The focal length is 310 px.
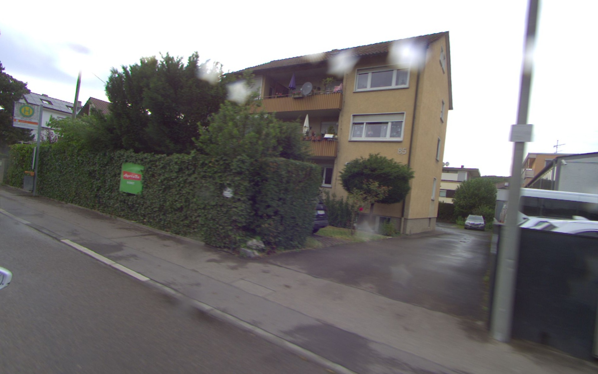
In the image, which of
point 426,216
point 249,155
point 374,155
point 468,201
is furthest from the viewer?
point 468,201

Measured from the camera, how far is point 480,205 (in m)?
39.3

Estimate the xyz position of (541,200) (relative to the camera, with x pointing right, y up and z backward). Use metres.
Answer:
(8.88, -0.20, -11.33)

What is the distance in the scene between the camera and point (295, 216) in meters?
7.37

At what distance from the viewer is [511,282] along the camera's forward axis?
3.62m

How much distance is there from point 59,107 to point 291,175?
213ft

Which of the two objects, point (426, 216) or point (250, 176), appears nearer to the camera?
point (250, 176)

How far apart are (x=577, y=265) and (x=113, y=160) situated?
1104 centimetres

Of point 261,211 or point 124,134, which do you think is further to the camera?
point 124,134

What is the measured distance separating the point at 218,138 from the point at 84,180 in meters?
6.64

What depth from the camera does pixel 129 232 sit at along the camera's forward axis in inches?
293

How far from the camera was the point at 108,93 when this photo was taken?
8857 mm

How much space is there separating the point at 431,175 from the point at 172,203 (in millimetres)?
17352

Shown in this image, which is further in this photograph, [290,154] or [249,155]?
[290,154]

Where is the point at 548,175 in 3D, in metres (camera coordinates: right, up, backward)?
(18.42, 1.44, -22.81)

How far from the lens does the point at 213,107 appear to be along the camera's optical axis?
832cm

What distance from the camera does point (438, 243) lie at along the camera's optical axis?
46.6ft

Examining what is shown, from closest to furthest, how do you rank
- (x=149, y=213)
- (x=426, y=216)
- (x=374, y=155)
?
(x=149, y=213)
(x=374, y=155)
(x=426, y=216)

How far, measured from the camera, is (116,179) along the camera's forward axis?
30.0ft

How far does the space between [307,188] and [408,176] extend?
8354 mm

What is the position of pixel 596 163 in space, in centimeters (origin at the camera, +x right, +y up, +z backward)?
(1805, 187, -1873)

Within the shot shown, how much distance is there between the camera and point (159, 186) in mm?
7923

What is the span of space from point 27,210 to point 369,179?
12.3 meters
